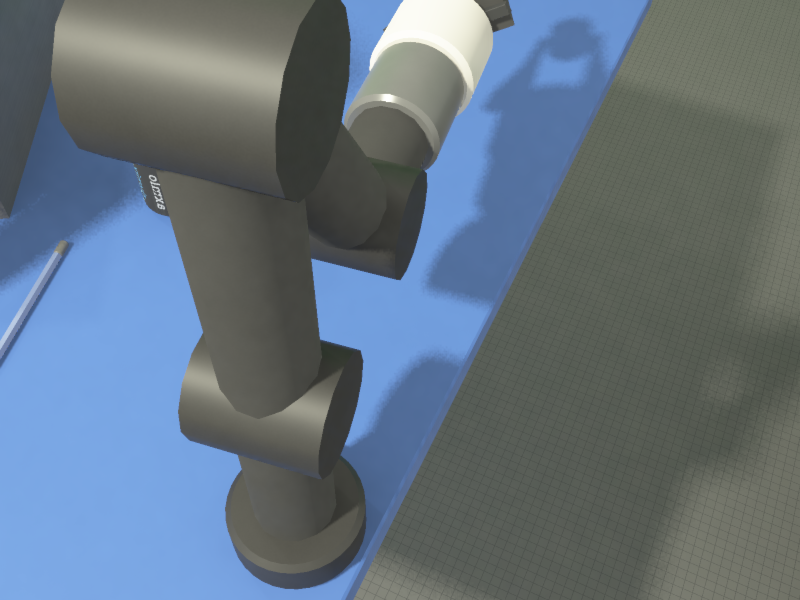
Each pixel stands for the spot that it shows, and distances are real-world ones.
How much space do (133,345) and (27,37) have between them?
1.094 feet

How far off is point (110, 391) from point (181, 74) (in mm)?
427

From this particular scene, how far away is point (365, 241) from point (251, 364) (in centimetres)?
13.4

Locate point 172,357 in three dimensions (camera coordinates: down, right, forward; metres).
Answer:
(0.043, -0.170, 0.647)

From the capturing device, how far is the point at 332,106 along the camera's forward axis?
0.294 meters

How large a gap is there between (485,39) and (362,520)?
337mm

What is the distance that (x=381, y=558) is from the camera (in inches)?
51.25

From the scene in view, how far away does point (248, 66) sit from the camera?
0.245 meters

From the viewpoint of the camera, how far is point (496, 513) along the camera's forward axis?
4.425 feet

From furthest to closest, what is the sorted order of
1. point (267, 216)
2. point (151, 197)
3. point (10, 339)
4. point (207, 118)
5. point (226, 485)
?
point (151, 197) → point (10, 339) → point (226, 485) → point (267, 216) → point (207, 118)

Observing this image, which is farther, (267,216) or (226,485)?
(226,485)

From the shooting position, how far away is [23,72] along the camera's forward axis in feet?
2.538

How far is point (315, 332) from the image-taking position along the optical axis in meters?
0.390

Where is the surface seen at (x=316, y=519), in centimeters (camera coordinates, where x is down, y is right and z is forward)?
(13.0, -4.9, 51.2)

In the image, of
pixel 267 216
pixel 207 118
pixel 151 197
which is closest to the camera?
pixel 207 118

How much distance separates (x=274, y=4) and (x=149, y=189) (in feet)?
1.594

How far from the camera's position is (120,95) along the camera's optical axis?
25.6cm

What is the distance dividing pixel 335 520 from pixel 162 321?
0.755 ft

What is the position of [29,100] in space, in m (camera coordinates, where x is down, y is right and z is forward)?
(-0.181, -0.337, 0.786)

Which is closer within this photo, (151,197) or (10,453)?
(10,453)

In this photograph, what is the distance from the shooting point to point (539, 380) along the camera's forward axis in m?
1.501

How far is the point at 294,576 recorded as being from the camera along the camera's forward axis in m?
0.520

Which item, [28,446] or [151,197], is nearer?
[28,446]
